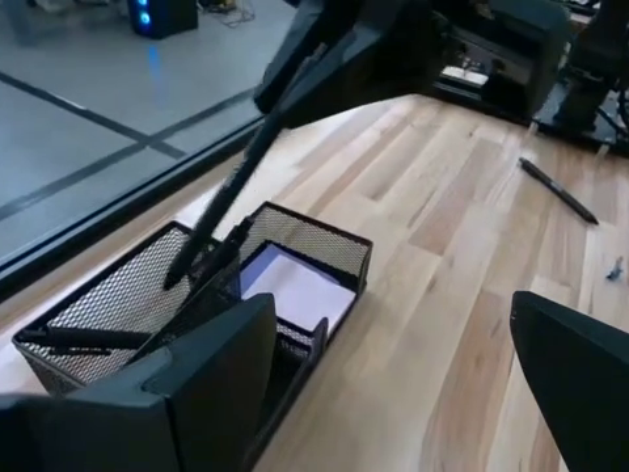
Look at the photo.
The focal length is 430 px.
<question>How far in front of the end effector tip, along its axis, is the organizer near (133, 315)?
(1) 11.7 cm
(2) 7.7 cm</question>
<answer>(1) 11.7 cm</answer>
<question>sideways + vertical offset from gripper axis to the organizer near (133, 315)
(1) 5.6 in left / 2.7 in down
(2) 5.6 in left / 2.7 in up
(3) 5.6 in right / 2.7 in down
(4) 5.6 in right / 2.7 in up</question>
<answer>(1) 5.6 in left / 2.7 in down</answer>
